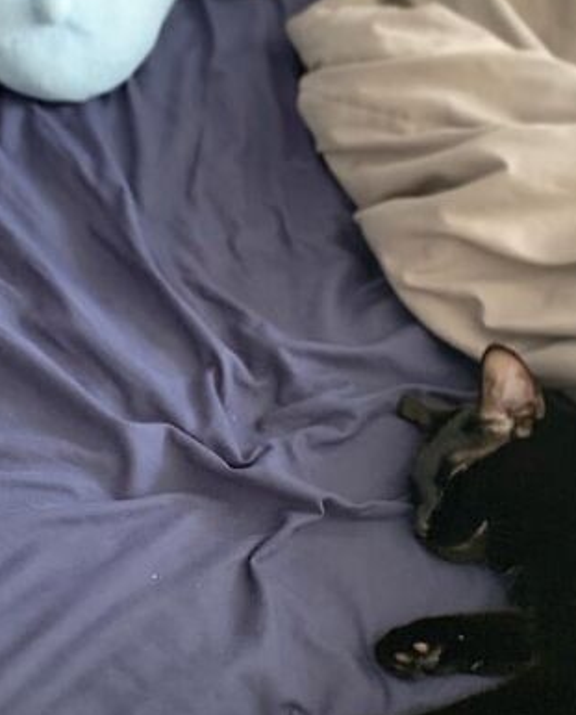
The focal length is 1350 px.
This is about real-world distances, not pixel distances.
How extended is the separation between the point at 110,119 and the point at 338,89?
0.21 meters

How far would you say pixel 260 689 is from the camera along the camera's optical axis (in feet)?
2.77

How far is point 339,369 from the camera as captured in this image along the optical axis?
3.57 ft

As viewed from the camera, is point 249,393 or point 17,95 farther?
point 17,95

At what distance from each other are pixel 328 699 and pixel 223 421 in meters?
0.24

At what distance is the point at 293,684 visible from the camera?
86cm

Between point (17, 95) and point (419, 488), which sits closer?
point (419, 488)

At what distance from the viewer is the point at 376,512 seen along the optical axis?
3.22 feet

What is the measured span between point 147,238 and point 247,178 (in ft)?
0.44

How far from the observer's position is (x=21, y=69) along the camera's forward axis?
3.94 ft

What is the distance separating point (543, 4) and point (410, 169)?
0.25m

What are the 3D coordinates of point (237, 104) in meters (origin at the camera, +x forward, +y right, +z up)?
(1.29, -0.05, 0.24)

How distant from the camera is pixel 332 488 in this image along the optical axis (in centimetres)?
100

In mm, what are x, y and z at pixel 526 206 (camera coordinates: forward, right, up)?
(1083, 191, 120)

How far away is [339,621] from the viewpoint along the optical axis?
91 cm

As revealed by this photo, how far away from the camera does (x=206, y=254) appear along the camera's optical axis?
1158 millimetres

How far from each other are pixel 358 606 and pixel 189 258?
0.37 meters

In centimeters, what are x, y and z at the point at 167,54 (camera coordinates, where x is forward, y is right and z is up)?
(135, -12, 30)

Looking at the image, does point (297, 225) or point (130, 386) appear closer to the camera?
point (130, 386)

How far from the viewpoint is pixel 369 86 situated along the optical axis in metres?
1.21

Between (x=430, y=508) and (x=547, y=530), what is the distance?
9 cm
